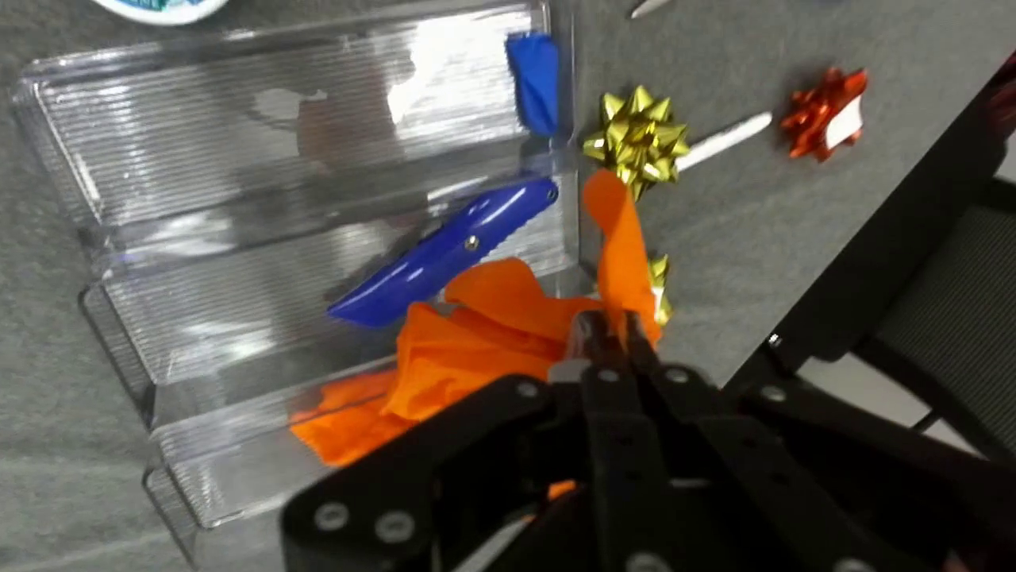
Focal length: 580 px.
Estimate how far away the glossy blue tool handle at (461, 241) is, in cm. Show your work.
Physical size: about 13.6 cm
Edges: (353, 322), (547, 179)
Size in pixels = sqrt((547 - 353)^2 + (322 - 179)^2) = 241 px
Distance from the camera = focal length * physical size / size in pixels = 580 * 13.6 / 241 = 32.7 cm
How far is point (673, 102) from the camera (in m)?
0.381
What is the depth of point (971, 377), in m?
0.873
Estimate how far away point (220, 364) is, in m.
0.331
